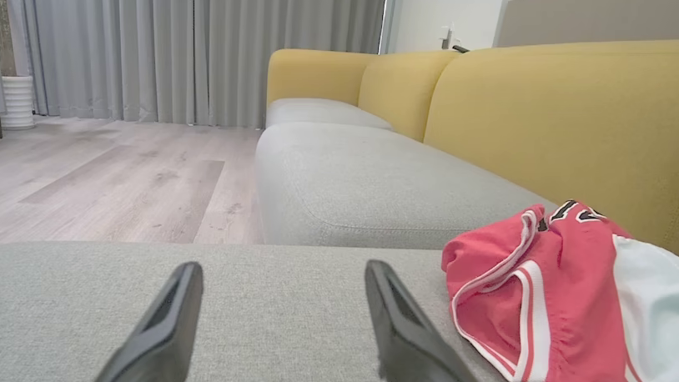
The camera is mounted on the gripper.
Question: How much distance separates the camera from the surface at [143, 45] in feet?
Answer: 11.0ft.

Question: At what distance from the camera does the surface at [578, 298] appear in feet?
Answer: 0.9ft.

Question: Checking: how far is the surface at [212, 86] from my camera right now in feet?
Answer: 11.6ft.

Question: Out of the surface at [179, 31] and the surface at [183, 185], which is closer in?
Answer: The surface at [183, 185].

Question: How far is the surface at [543, 121] from me, looking through this camera in feet?
Answer: 3.5ft.

Question: How far off is the surface at [201, 1] from whoever took this picture in feet?
Answer: 11.0ft.

